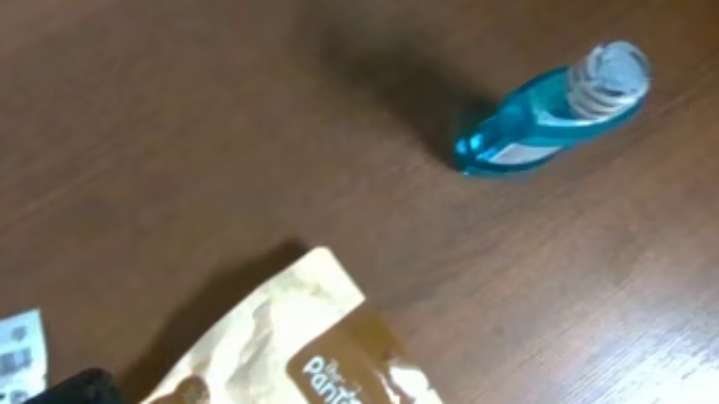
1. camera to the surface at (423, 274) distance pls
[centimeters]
Roughly 45.5 cm.
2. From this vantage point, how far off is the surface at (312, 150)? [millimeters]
Roughly 459 mm.
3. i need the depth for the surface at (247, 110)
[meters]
Roughly 0.459 m.
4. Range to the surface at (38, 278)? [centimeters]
Roughly 43.3 cm.
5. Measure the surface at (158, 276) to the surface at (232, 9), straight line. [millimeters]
Roughly 181 mm.
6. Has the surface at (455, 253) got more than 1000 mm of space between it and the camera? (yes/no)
No.
